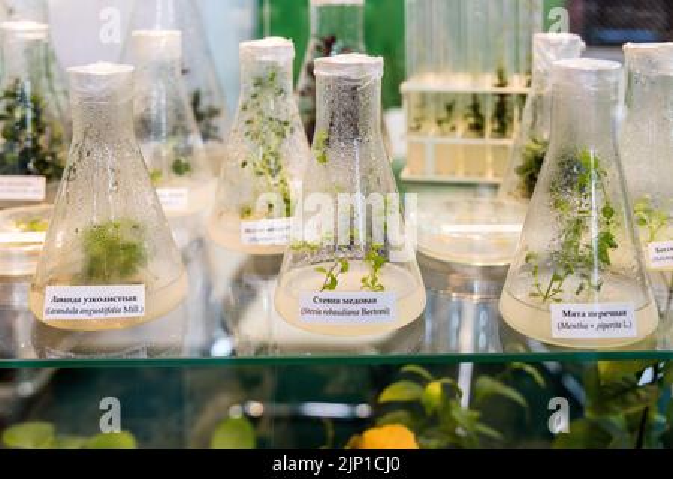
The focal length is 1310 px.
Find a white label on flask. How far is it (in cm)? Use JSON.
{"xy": [94, 303], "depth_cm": 69.3}
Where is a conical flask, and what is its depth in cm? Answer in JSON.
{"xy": [581, 226], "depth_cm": 69.4}
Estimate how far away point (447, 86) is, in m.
0.924
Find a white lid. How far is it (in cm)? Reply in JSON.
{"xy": [350, 66], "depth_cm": 68.8}
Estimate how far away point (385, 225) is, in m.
0.718
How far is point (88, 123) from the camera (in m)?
0.712
